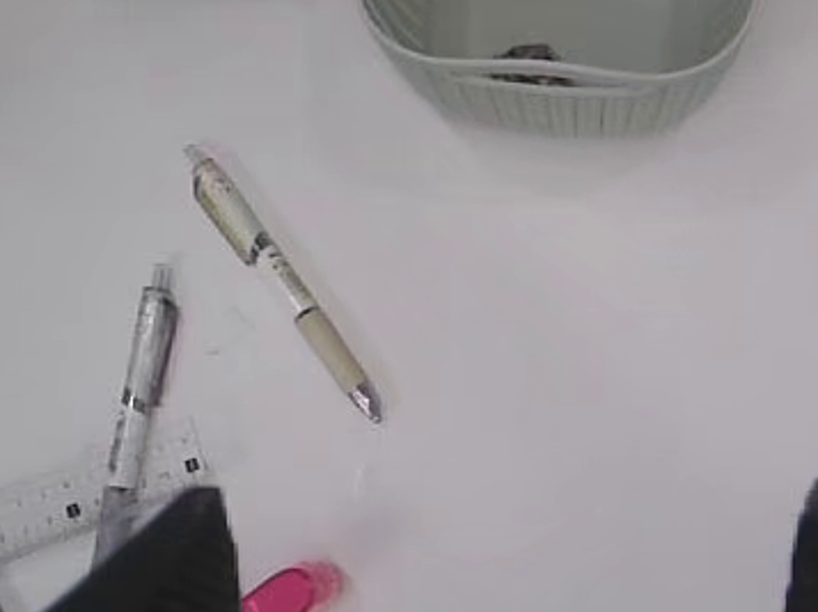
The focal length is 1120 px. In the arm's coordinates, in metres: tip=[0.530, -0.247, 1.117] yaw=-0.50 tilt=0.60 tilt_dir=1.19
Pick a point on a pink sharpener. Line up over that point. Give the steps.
Pink sharpener: pixel (301, 587)
Where the gripper would land: (562, 479)
Offset right in the image ≈ -0.096 m
Offset up in the image ≈ -0.037 m
Image right, in the arm's axes = (cos(yaw), sin(yaw)) = (cos(-0.50), sin(-0.50)) = (0.878, -0.479)
Image up, in the arm's axes = (-sin(yaw), cos(yaw)) = (0.479, 0.878)
Move = offset right × image right + offset up × image up = -0.096 × (0.878, -0.479) + (-0.037) × (0.479, 0.878) = (-0.102, 0.013) m
New position = tip + move = (0.530, -0.247) + (-0.102, 0.013) = (0.428, -0.234) m
Distance to move = √((-0.102)² + 0.013²) = 0.103 m
Lined up already (within 0.02 m)? 0.103 ≥ 0.02, so no
